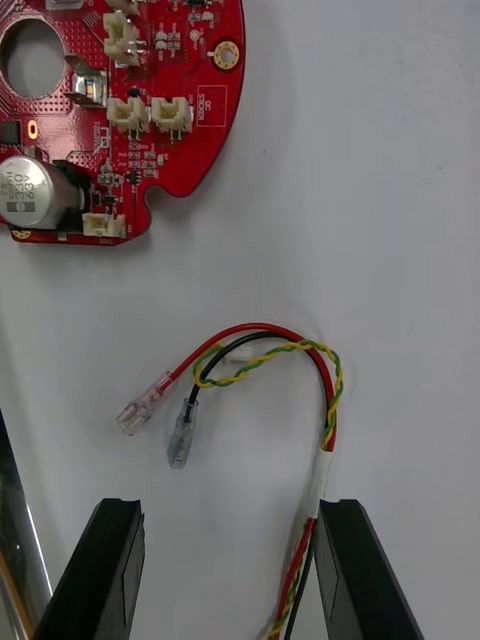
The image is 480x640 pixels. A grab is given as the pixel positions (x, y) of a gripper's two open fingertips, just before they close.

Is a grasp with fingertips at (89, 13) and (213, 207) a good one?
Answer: No

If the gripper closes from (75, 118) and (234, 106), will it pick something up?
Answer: Yes

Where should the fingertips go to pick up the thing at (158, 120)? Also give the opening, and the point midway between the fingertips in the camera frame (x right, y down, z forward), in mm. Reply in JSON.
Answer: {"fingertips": [[56, 101], [254, 134]], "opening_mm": 50, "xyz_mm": [-19, -49, 95]}

